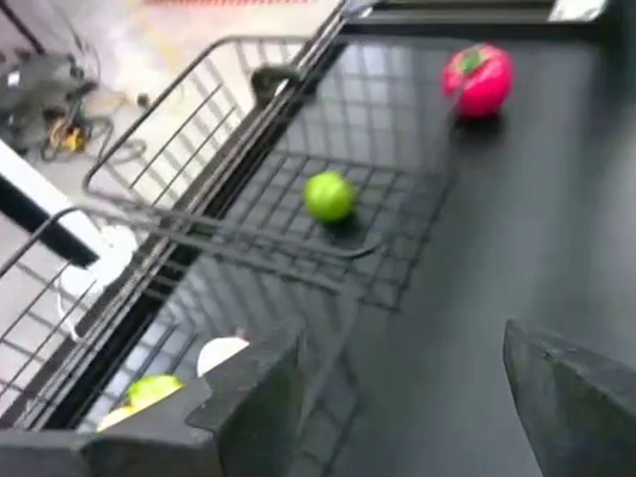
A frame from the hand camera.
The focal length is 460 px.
Q: Find a green lime and give the pixel. Not visible? Then just say missing.
A: (x=328, y=196)
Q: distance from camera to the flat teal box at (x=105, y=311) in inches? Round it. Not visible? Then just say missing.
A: missing
